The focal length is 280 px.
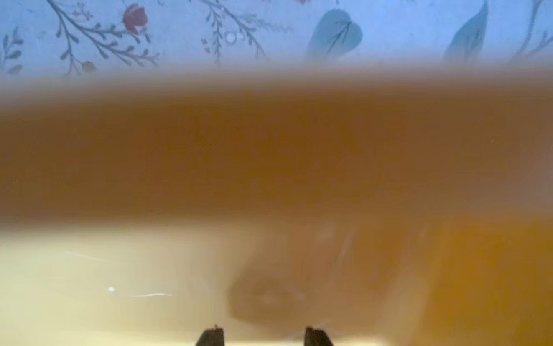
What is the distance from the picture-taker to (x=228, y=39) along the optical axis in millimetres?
132

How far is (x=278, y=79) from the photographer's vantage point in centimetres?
13.2

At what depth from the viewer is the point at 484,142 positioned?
0.434ft

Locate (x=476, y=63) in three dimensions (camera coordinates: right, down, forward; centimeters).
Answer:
(8.9, -4.5, 13.2)

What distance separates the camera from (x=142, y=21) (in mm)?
131

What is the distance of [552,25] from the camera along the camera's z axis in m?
0.132

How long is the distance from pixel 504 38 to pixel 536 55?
0.015 m

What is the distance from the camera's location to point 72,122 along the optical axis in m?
0.131

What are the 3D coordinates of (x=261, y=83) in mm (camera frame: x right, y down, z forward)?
(-7, -38, 132)

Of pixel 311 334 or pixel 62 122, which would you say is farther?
pixel 62 122

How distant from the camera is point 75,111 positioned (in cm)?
13.1

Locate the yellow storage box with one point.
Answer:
[256,158]

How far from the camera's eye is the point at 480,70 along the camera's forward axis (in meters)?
0.132

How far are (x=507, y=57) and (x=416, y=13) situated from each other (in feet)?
0.145

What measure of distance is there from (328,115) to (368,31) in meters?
0.039

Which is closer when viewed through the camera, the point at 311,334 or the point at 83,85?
the point at 311,334

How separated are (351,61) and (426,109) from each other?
0.040 metres
